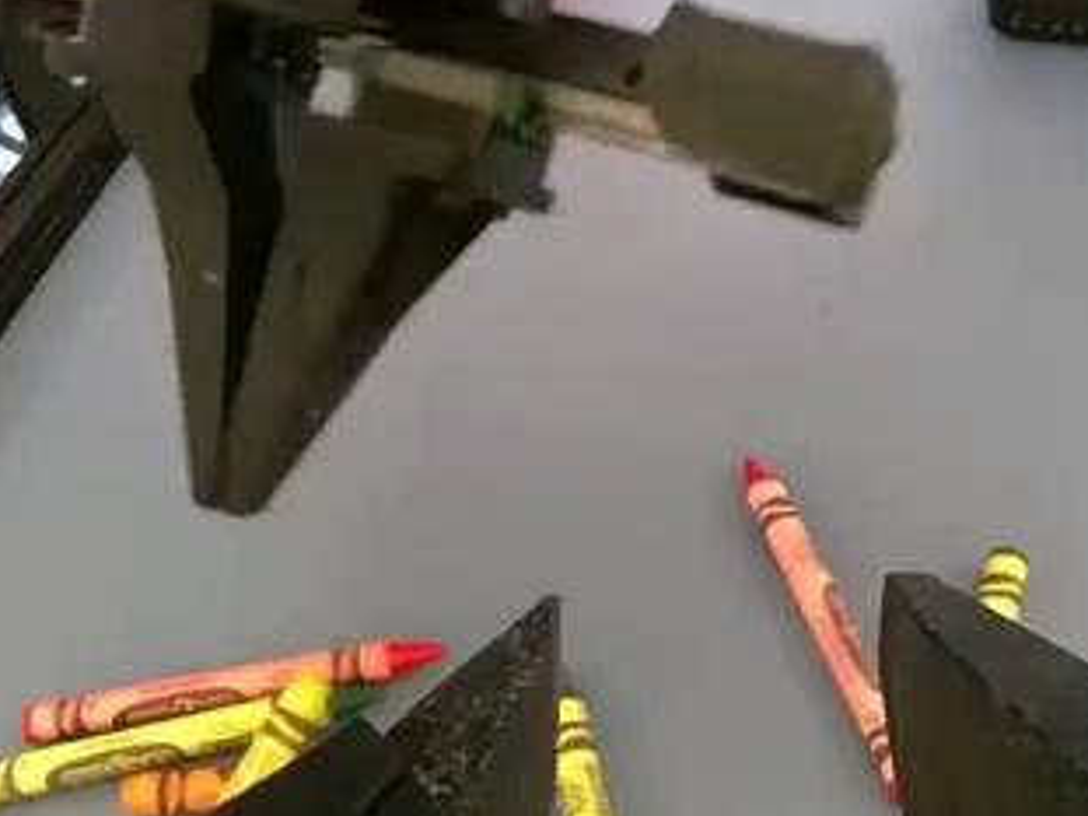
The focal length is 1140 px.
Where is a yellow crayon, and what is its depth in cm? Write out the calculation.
Location: (313, 702)
Endpoints: (225, 788), (326, 686)
Apparent size = √((326 - 225)² + (788 - 686)²) = 144 px
True size ≈ 2.8 cm
Distance from the camera = focal length × true size / apparent size = 1140 × 2.8 / 144 = 22.2 cm
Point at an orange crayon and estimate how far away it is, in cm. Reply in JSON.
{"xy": [816, 597], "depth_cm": 24.4}
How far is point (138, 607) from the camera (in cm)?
26.8
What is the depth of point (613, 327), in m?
0.317
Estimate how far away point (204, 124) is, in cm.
17.4
